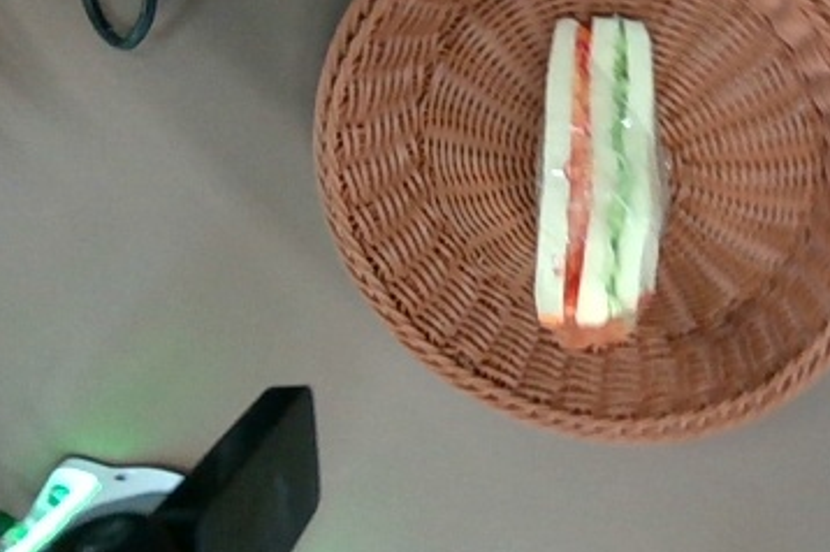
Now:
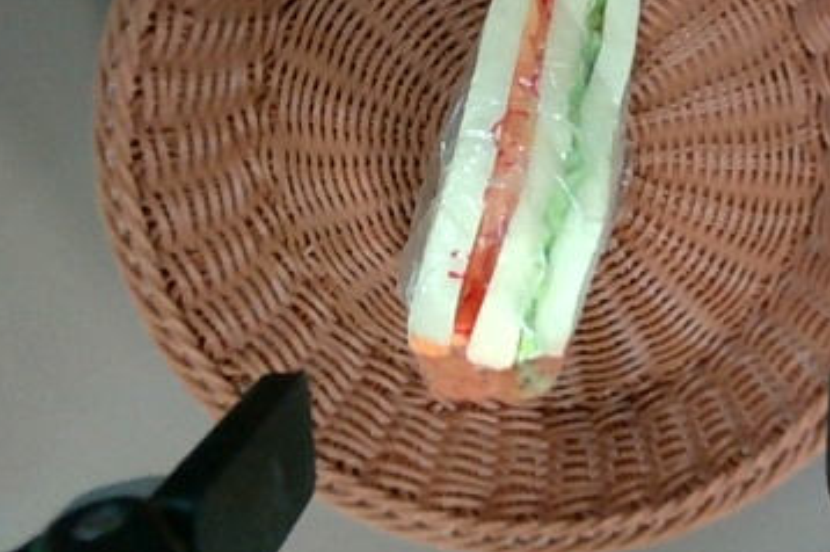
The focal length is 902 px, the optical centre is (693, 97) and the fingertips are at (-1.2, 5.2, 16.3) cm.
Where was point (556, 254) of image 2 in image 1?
[621, 243]
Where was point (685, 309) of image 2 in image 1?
[747, 247]
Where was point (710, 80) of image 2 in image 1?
[721, 83]
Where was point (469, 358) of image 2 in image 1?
[577, 322]
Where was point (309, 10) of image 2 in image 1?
[435, 99]
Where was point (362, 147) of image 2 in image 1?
[495, 183]
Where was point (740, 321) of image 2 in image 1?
[791, 246]
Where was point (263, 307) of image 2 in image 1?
[460, 304]
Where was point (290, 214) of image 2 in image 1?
[462, 238]
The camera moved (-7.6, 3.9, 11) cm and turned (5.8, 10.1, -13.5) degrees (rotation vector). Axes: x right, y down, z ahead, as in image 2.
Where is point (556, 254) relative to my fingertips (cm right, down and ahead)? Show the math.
Match in image 1: (621, 243)
Lens distortion: small
Corrected for the turn = (621, 243) rotated by (-5.8, -10.1, 13.5) degrees = (409, 303)
Disparity in x = 409 - 556 = -147 px
Pixels from centre = 409 - 693 = -284 px
Depth = (focal length * move right - pixels from centre * move ahead) / disparity = (902 * (-7.6) - (-284) * 11) / (-147) = (-6855.2 - (-3124)) / (-147) = -3731.2 / (-147) = 25.4 cm
Right of the camera = (x - centre x) * depth / focal length = (556 - 693) * 25.4 / 902 = -3.9 cm
Down from the camera = (y - centre y) * depth / focal length = (254 - 97) * 25.4 / 902 = 4.4 cm
From the fingertips = (right, down, depth) - fingertips = (-3.9, 4.4, 25.4) - (-1.2, 5.2, 16.3) = (-2.7, -0.8, 9.1) cm
If I closed now, would that point be between the fingertips? no
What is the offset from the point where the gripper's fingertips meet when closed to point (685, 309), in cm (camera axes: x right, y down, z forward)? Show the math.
Match in image 1: (747, 247)
Lens distortion: small
Corrected for the turn = (747, 247) rotated by (-5.8, -10.1, 13.5) degrees = (539, 334)
Disparity in x = 539 - 685 = -146 px
Pixels from centre = 539 - 693 = -154 px
Depth = (focal length * move right - pixels from centre * move ahead) / disparity = (902 * (-7.6) - (-154) * 11) / (-146) = (-6855.2 - (-1694)) / (-146) = -5161.2 / (-146) = 35.4 cm
Right of the camera = (x - centre x) * depth / focal length = (685 - 693) * 35.4 / 902 = -0.3 cm
Down from the camera = (y - centre y) * depth / focal length = (309 - 97) * 35.4 / 902 = 8.3 cm
From the fingertips = (right, down, depth) - fingertips = (-0.3, 8.3, 35.4) - (-1.2, 5.2, 16.3) = (0.9, 3.1, 19.1) cm
If I closed now, would that point be between the fingertips? no
